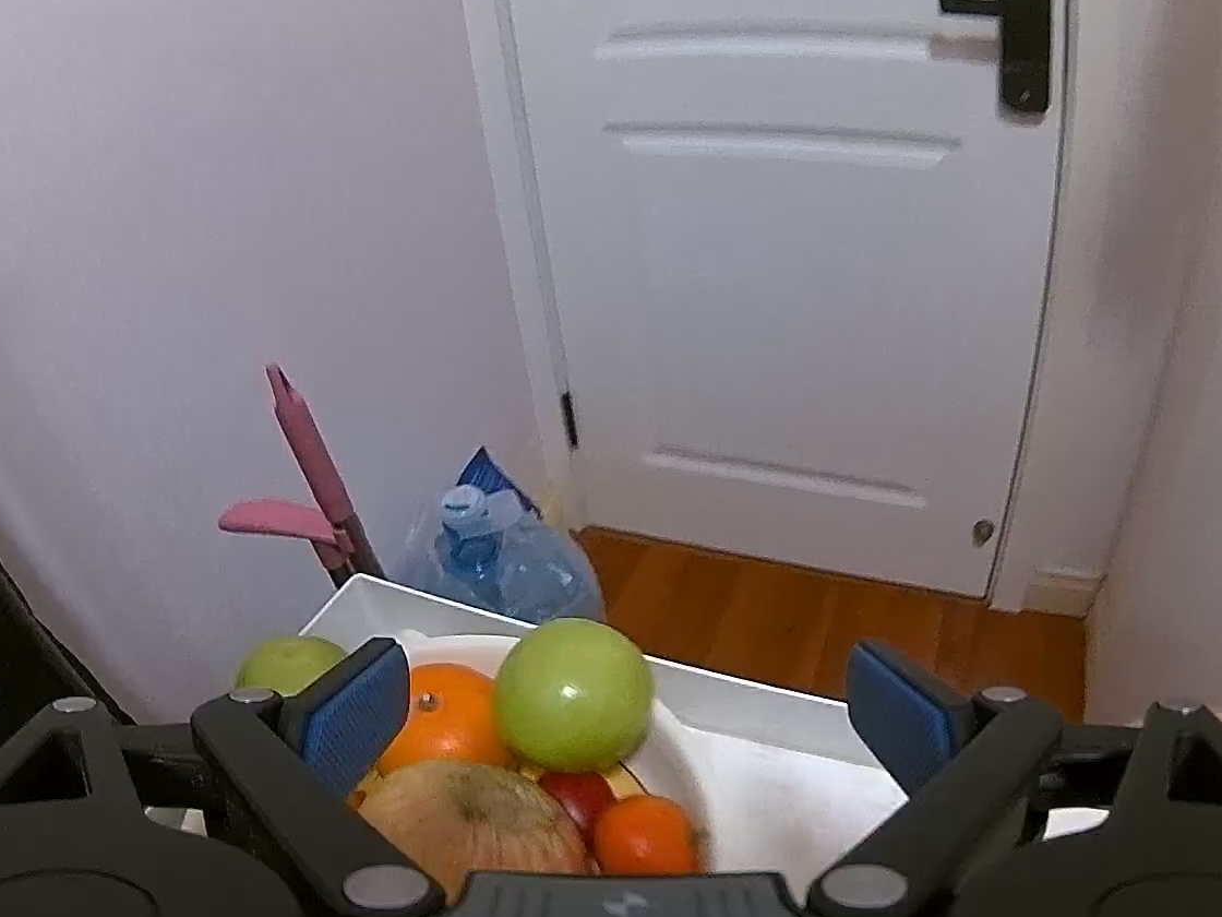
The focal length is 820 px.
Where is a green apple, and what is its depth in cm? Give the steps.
Pixel: (571, 691)
Opposite edges: (495, 680), (648, 710)
Apparent span = sqrt((648 - 495)^2 + (710 - 680)^2) = 156 px
Real span: about 5.3 cm
Depth = focal length * real span / apparent span = 820 * 5.3 / 156 = 27.9 cm
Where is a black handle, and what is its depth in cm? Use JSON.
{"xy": [1020, 6], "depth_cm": 76.2}
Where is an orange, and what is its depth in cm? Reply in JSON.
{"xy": [644, 834], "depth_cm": 23.9}
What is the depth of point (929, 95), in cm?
89.5
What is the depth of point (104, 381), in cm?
66.6
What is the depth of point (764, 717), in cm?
29.8
